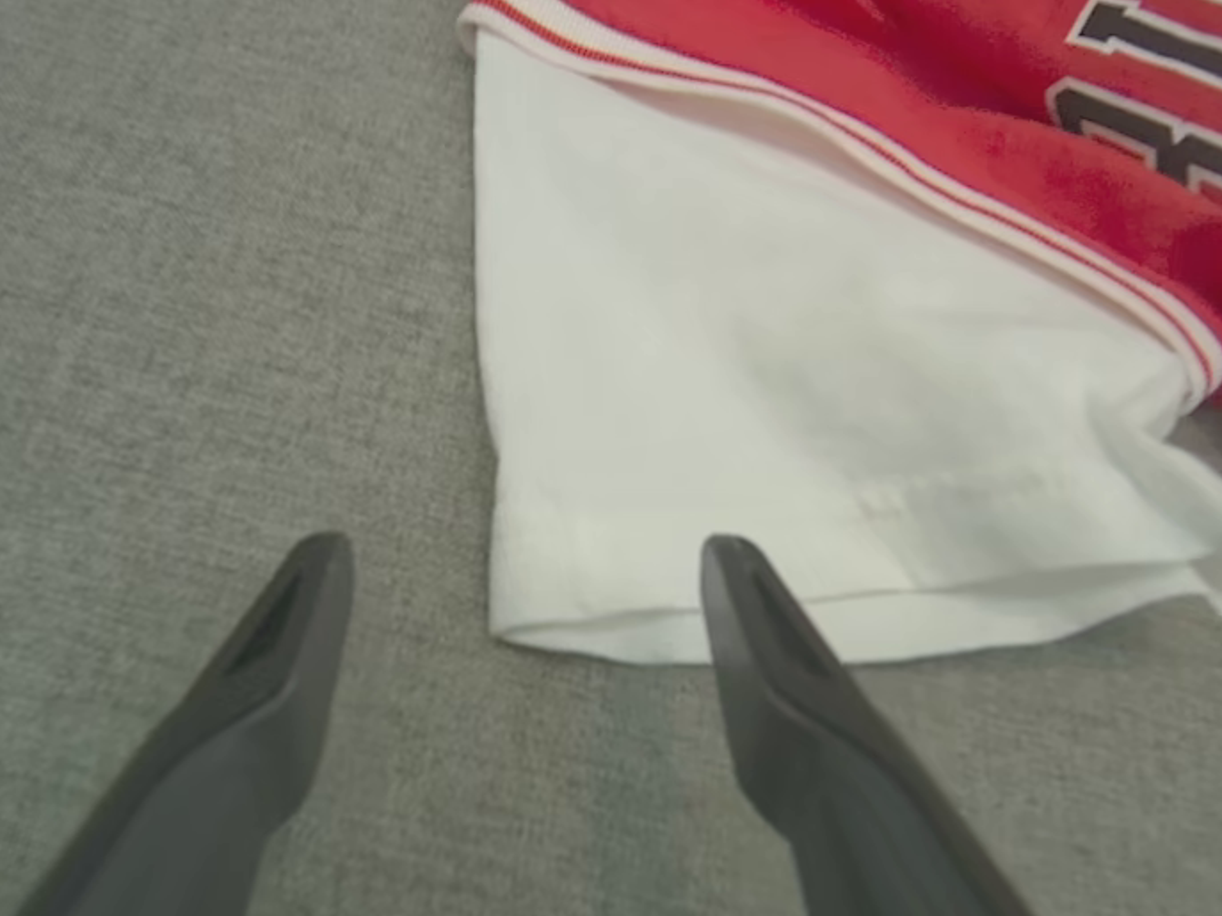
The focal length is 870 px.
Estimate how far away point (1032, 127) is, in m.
0.183
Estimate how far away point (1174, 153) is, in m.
0.170
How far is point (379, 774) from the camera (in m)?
0.107
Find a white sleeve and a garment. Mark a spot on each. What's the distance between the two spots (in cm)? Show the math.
White sleeve: pixel (790, 372), depth ≈ 14.2 cm
Garment: pixel (1137, 88), depth ≈ 17.5 cm
Gap in the image plane ≈ 10.6 cm
Depth gap = 17.5 - 14.2 = 3.3 cm
Straight-line distance = sqrt(gap in the image plane^2 + depth gap^2) = sqrt(10.6^2 + 3.3^2) = 11.1 cm
